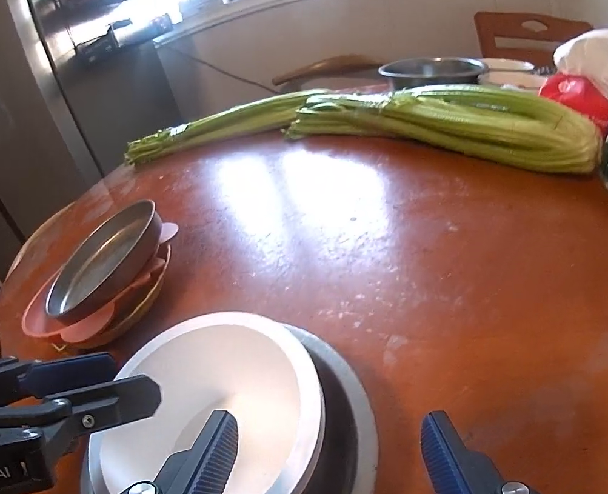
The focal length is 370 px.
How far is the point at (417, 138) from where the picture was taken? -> 0.404 meters
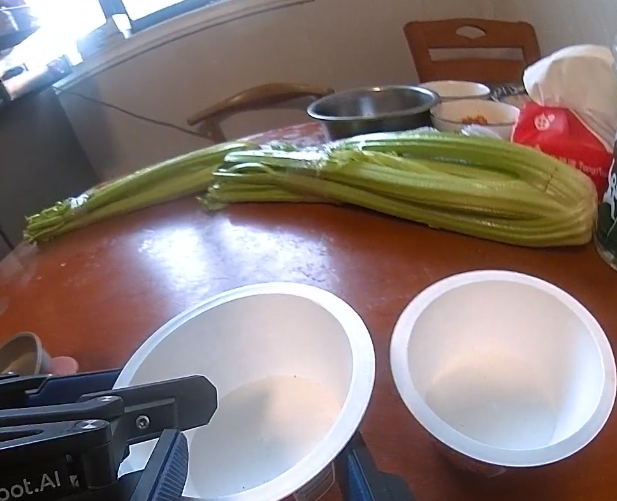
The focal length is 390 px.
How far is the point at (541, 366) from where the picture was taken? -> 0.175 meters
